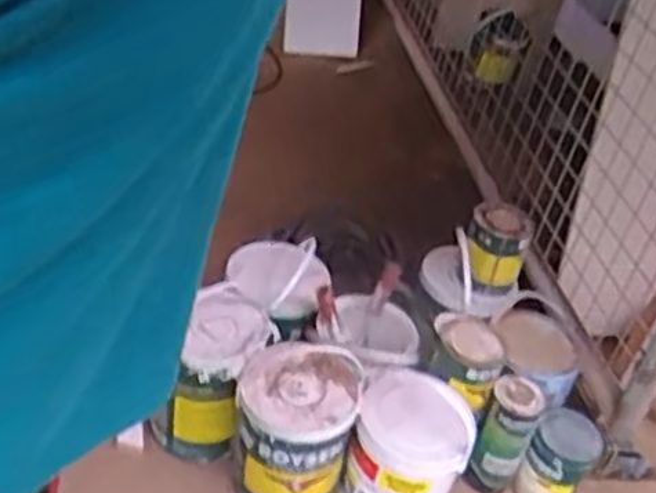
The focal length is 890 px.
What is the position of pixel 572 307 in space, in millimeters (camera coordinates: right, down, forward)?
(444, 110, 1607)

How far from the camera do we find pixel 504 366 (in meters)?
1.402

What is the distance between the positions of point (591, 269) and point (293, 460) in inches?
25.38

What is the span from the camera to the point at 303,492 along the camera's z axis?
1.305 m

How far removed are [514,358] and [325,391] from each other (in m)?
0.341

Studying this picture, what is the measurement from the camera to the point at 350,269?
180.3 cm

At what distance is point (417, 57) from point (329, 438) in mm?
1352

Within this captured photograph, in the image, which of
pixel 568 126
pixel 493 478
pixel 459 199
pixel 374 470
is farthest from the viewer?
pixel 459 199

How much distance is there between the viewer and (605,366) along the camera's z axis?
1.500 m

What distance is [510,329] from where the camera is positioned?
1523mm

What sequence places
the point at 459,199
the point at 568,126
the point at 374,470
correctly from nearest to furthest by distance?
the point at 374,470, the point at 568,126, the point at 459,199

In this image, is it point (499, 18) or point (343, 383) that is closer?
point (343, 383)

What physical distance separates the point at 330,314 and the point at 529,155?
62.5 cm

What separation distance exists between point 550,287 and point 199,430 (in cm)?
70.7

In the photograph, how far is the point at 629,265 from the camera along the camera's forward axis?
4.769 ft

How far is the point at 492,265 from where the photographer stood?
154.7cm

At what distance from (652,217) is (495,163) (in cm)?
56.7

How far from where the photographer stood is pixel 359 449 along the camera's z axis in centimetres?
129.9

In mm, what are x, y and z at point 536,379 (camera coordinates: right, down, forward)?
(333, 212, 1414)

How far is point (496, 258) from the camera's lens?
5.052 feet

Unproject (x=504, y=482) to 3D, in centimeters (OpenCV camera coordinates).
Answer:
(29.1, 38.9, 146.2)

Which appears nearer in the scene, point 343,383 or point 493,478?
point 343,383
